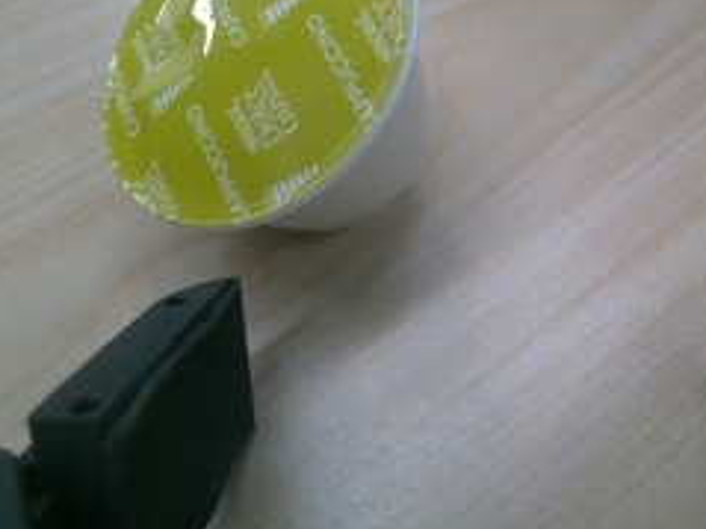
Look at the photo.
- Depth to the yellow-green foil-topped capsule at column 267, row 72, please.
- 9.5 centimeters
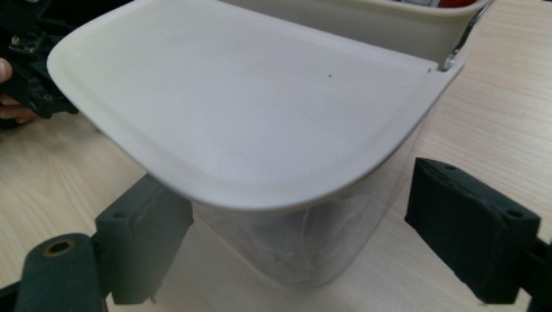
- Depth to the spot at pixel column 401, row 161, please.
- 21.7 centimeters
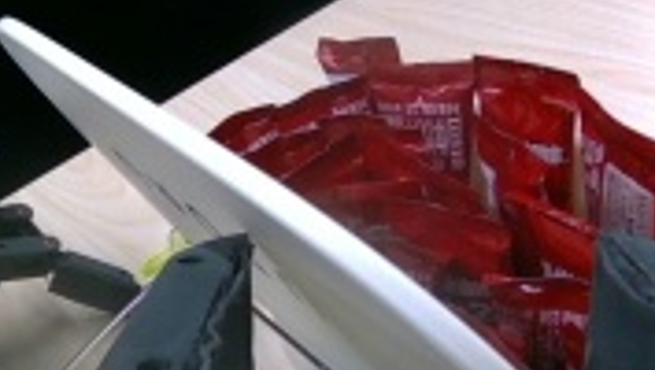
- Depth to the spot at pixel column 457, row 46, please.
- 52.4 centimeters
